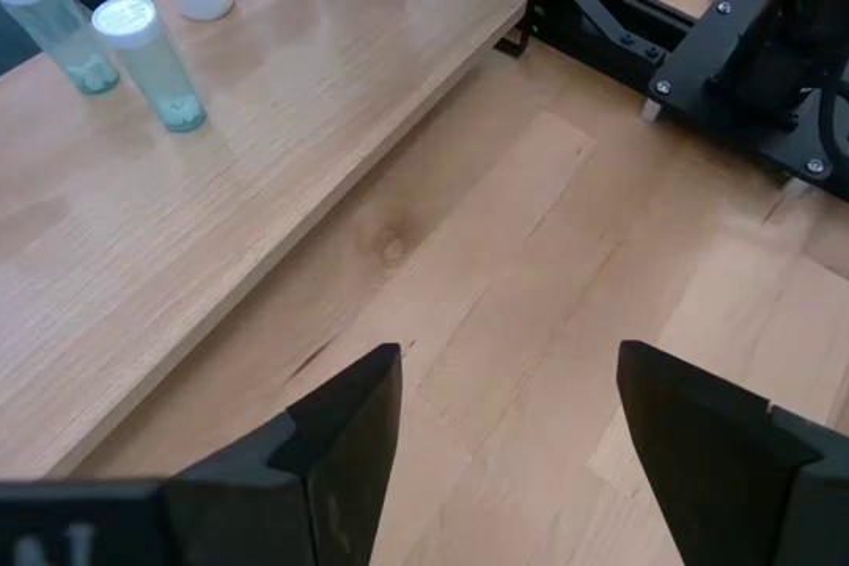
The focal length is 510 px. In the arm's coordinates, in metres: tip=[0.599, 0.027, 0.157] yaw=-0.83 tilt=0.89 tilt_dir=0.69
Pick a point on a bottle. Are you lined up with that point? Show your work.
Bottle: pixel (162, 87)
Where the gripper would land if it went straight down: (475, 479)
Gap right in the image ≈ -0.161 m
Gap up in the image ≈ 0.165 m
Image right, in the arm's axes = (cos(yaw), sin(yaw)) = (cos(-0.83), sin(-0.83)) = (0.675, -0.738)
Image up, in the arm's axes = (-sin(yaw), cos(yaw)) = (0.738, 0.675)
Move = gap right * image right + gap up * image up = -0.161 * (0.675, -0.738) + 0.165 * (0.738, 0.675) = (0.013, 0.230) m
New position = tip + move = (0.599, 0.027) + (0.013, 0.230) = (0.612, 0.257) m
Length of the move = sqrt(0.013^2 + 0.230^2) = 0.230 m
Lined up (within 0.02 m)? 0.230 >= 0.02, so no
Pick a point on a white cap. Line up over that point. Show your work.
White cap: pixel (123, 36)
Where the gripper would land if it went straight down: (475, 479)
Gap right in the image ≈ -0.161 m
Gap up in the image ≈ 0.160 m
Image right, in the arm's axes = (cos(yaw), sin(yaw)) = (cos(-0.83), sin(-0.83)) = (0.675, -0.738)
Image up, in the arm's axes = (-sin(yaw), cos(yaw)) = (0.738, 0.675)
Move = gap right * image right + gap up * image up = -0.161 * (0.675, -0.738) + 0.160 * (0.738, 0.675) = (0.009, 0.227) m
New position = tip + move = (0.599, 0.027) + (0.009, 0.227) = (0.608, 0.254) m
Length of the move = sqrt(0.009^2 + 0.227^2) = 0.227 m
Already lined up (within 0.02 m)? 0.227 >= 0.02, so no
